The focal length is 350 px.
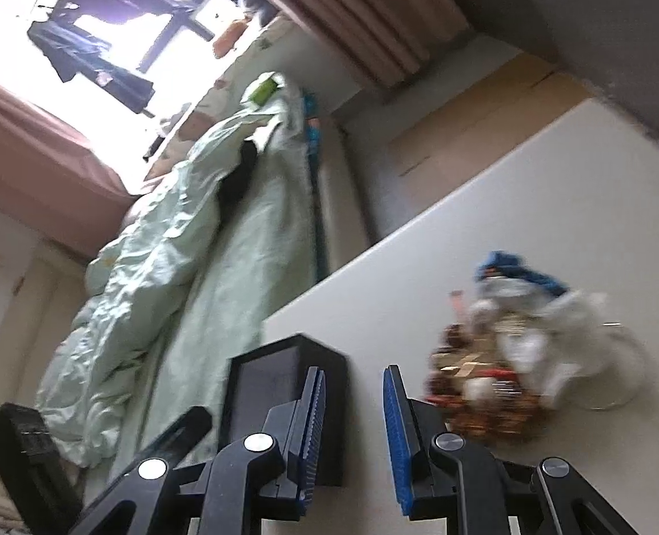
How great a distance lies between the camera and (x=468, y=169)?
93.8 centimetres

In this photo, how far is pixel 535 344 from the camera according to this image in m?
0.167

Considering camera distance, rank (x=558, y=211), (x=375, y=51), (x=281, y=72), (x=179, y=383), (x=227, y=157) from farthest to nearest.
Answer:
(x=281, y=72) > (x=375, y=51) > (x=227, y=157) > (x=179, y=383) > (x=558, y=211)

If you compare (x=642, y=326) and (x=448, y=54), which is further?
(x=448, y=54)

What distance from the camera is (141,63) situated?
6.632 ft

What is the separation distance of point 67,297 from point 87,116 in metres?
1.240

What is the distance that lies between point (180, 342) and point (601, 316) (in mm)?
661

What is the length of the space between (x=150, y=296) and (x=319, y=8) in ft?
4.096

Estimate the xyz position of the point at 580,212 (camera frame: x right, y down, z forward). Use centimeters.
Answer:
(17.7, -4.2, 20.1)

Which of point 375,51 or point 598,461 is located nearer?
point 598,461

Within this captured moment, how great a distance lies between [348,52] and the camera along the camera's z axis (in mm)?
1314

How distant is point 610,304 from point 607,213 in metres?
0.068

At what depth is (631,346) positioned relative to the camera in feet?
0.459

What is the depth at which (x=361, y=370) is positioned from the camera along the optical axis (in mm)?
285

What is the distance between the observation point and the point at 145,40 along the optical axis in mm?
1897

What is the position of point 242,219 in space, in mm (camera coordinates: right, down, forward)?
(-179, -99, 700)

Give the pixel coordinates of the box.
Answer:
(288,385)

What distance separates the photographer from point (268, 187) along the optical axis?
71.9 centimetres
